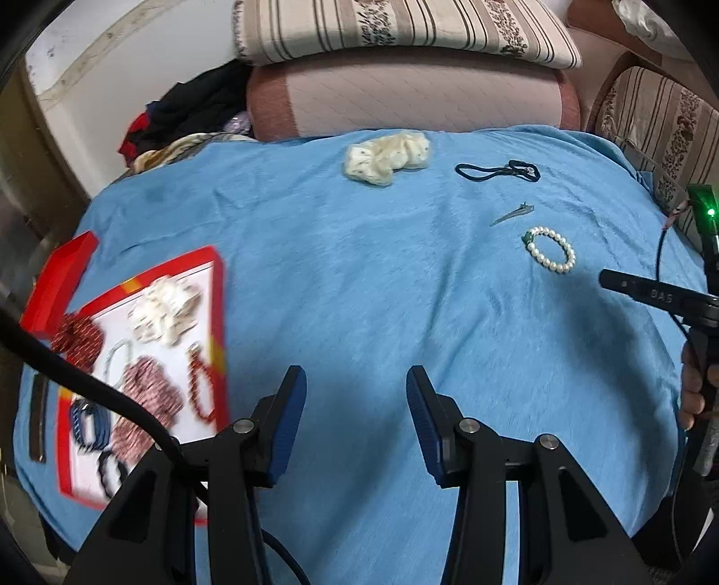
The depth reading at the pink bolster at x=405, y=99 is 431 mm.
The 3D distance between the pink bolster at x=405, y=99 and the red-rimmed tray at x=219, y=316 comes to 505 mm.
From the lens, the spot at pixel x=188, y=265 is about 269 mm away.
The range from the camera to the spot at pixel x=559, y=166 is 345 mm.
